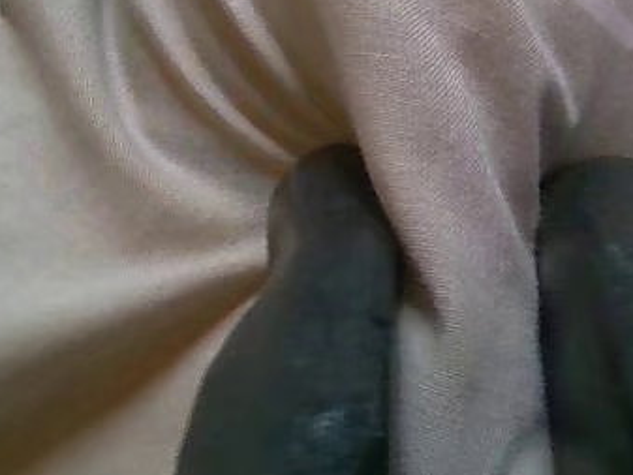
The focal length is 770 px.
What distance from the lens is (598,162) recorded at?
8.4cm

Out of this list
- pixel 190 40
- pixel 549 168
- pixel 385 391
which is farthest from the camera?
pixel 190 40

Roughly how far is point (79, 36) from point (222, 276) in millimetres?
48

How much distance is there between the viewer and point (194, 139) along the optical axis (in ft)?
0.359

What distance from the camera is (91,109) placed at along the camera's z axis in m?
0.118

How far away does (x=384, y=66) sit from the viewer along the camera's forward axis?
0.074 m

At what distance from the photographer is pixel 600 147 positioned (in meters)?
0.087

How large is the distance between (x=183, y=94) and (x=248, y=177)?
0.015 meters

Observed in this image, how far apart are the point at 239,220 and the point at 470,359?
4.4 centimetres

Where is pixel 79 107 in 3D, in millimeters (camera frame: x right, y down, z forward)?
(-36, -20, 119)

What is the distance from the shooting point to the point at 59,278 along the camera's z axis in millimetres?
113

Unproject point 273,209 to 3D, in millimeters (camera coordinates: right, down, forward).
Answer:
(-5, -3, 87)

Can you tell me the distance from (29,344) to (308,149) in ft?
0.153

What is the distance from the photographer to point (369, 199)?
0.258 ft

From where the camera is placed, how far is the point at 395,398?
0.214 ft

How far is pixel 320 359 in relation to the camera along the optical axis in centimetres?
6.1

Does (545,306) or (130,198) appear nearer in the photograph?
(545,306)

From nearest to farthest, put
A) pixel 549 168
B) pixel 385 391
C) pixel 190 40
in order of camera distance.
1. pixel 385 391
2. pixel 549 168
3. pixel 190 40

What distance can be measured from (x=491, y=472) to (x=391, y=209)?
2.7 cm

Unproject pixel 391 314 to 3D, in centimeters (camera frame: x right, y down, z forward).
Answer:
(0.7, 0.7, 6.8)

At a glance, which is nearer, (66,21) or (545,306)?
(545,306)

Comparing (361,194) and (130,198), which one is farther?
(130,198)

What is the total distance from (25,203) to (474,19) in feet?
0.258
